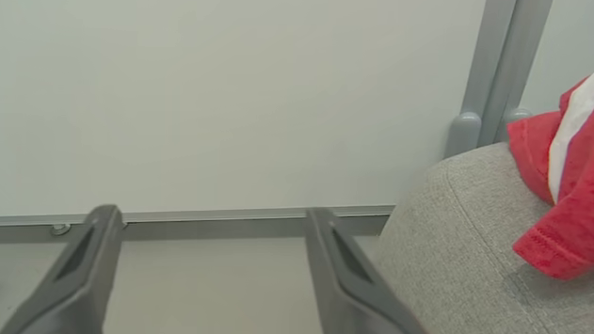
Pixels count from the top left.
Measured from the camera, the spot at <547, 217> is 278 millimetres away.
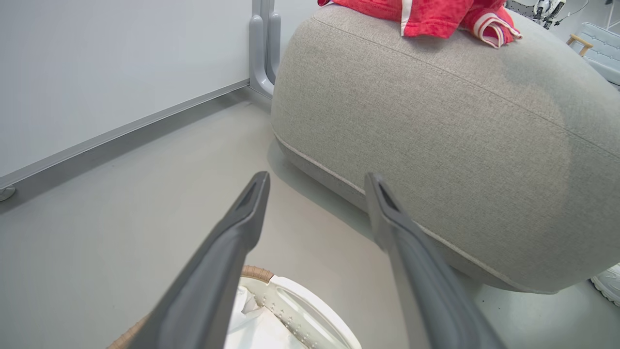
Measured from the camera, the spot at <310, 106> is 364 millimetres away.
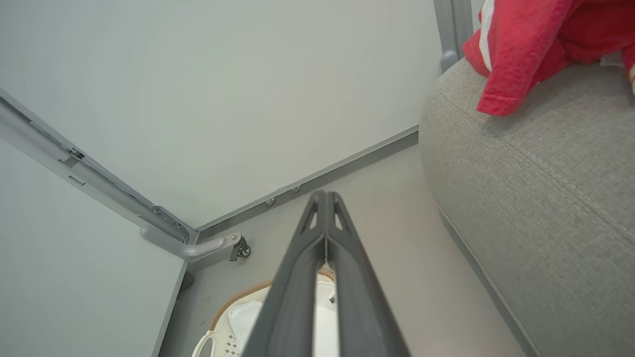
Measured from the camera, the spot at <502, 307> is 392 millimetres away.
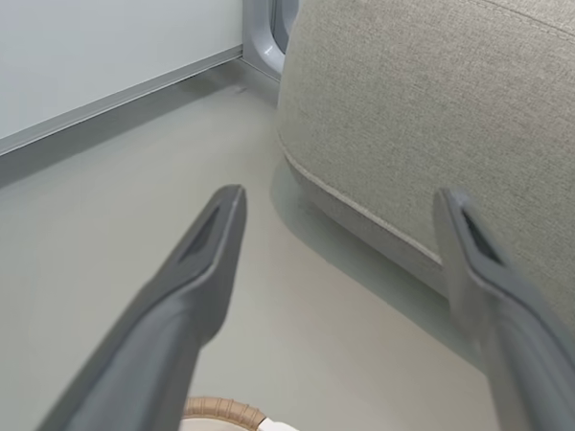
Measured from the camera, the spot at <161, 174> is 603 millimetres away.
